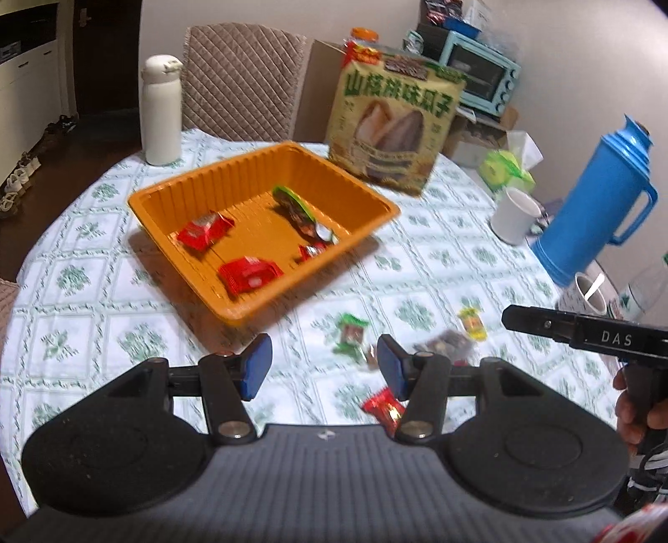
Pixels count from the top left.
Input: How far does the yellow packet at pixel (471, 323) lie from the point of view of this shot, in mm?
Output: Looks like 360mm.
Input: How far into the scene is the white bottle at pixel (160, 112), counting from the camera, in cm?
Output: 40cm or so.
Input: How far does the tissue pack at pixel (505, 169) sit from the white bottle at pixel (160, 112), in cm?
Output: ~75cm
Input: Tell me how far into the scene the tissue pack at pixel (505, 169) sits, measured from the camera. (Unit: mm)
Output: I'd say 654mm.
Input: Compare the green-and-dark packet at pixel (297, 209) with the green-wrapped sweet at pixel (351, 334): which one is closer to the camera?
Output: Pretty sure it's the green-wrapped sweet.
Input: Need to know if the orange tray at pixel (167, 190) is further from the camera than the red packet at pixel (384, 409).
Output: yes
